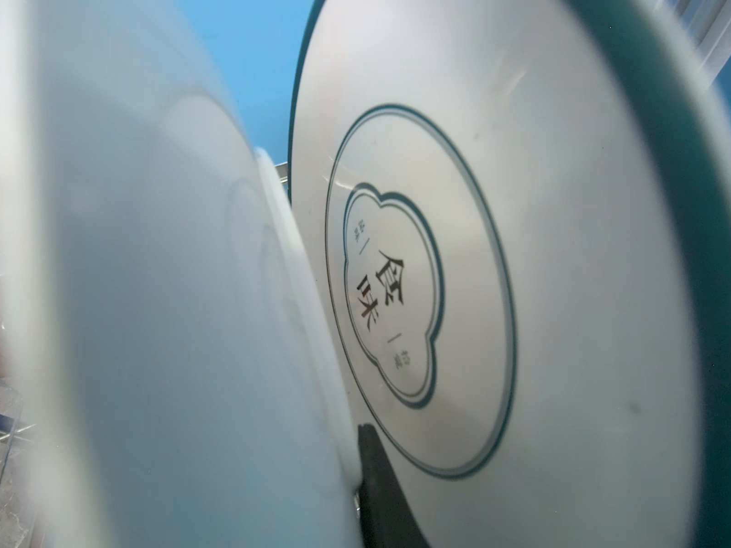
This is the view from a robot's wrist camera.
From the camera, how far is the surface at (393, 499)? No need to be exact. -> 7 centimetres
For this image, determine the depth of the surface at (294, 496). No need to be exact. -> 7 centimetres
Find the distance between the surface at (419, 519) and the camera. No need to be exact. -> 6 centimetres
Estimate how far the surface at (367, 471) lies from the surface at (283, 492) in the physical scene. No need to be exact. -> 2 centimetres
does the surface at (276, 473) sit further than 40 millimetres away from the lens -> Yes
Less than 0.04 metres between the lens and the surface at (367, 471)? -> No
